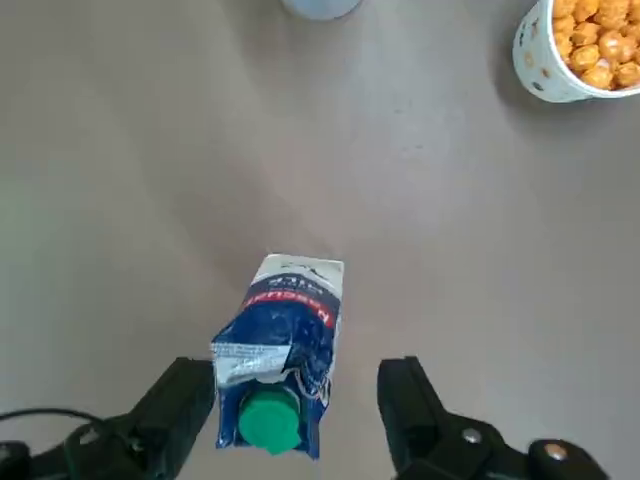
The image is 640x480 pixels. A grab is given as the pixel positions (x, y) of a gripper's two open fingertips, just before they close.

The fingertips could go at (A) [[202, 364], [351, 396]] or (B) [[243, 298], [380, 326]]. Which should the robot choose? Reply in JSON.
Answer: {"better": "A", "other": "slips"}

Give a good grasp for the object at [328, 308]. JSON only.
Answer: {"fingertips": [[210, 352], [342, 381]]}

